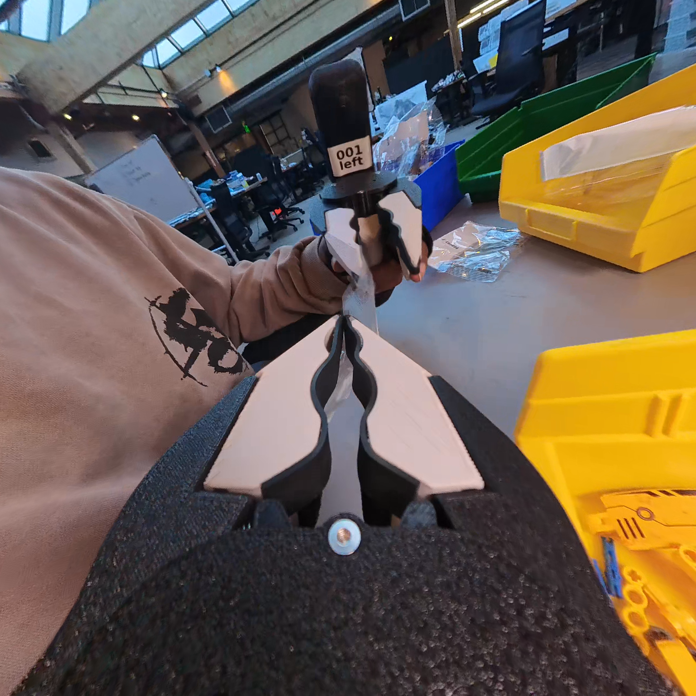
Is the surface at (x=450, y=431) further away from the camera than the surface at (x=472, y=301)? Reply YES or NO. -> NO
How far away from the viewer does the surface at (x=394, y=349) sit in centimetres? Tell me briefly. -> 11 centimeters.
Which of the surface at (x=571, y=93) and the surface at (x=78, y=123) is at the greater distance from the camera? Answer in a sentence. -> The surface at (x=78, y=123) is the more distant one.
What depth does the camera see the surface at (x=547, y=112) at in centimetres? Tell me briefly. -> Looks like 61 centimeters.
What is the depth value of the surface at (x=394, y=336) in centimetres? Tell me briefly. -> Close to 35 centimeters.
